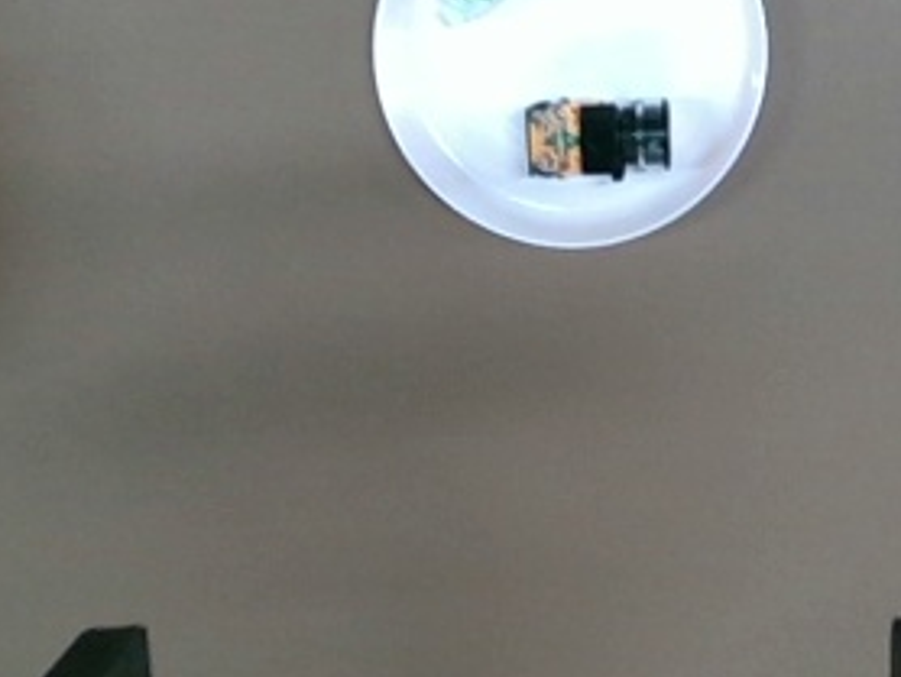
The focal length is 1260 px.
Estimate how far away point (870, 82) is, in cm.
60.0
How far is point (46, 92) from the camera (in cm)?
61.9
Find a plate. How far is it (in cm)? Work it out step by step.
Location: (643, 4)
Edges: (374, 50), (766, 50)
Size in the image = 766 − 374 = 392 px
Real size ≈ 18.5 cm
Depth = focal length × real size ÷ size in the image = 1260 × 18.5 ÷ 392 = 59.5 cm
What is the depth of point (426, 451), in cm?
64.1
